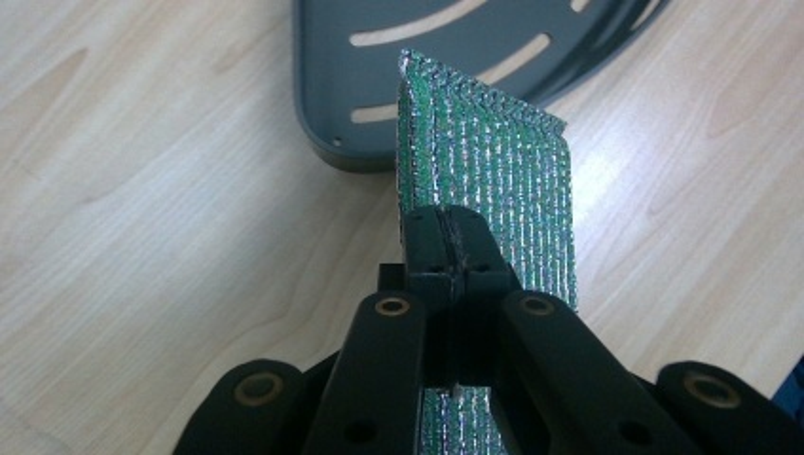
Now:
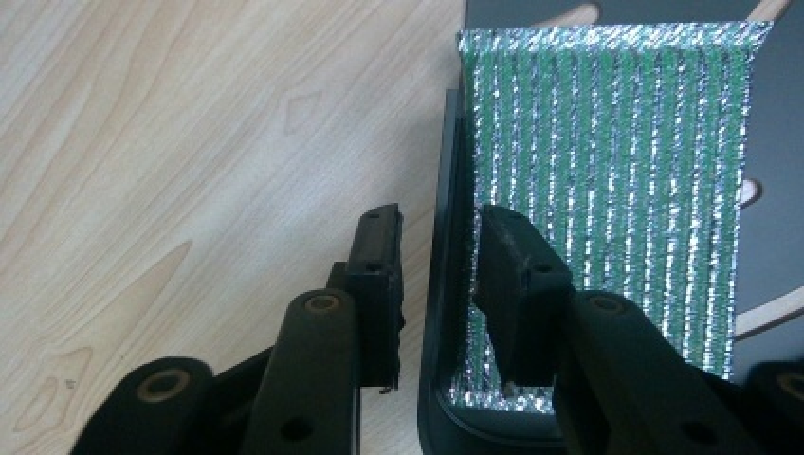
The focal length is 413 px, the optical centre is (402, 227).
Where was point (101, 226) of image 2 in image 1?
out of view
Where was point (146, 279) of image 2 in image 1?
[40, 87]
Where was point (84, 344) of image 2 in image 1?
out of view
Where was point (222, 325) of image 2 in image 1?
[123, 118]
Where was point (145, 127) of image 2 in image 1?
out of view
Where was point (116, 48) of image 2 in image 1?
out of view
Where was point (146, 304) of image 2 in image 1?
[41, 109]
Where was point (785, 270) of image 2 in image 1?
[520, 35]
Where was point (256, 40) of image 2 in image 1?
out of view
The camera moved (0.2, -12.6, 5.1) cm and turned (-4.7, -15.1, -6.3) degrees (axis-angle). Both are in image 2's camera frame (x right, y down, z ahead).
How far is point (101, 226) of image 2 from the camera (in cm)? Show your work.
Match in image 1: out of view, so can't triangulate
Estimated depth ~ 18.4 cm
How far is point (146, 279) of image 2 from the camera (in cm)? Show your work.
Match in image 1: (40, 87)
Lens distortion: small
With the camera's turn undone = (40, 87) rotated by (4.7, 15.1, 6.3) degrees = (207, 46)
Shift in y = 46 - 279 = -233 px
Pixels from centre = 46 - 227 = -181 px
Depth = (focal length * move down - pixels from centre * move ahead) / shift = (413 * (-12.6) - (-181) * 5.1) / (-233) = (-5203.8 - (-923.1)) / (-233) = -4280.7 / (-233) = 18.4 cm
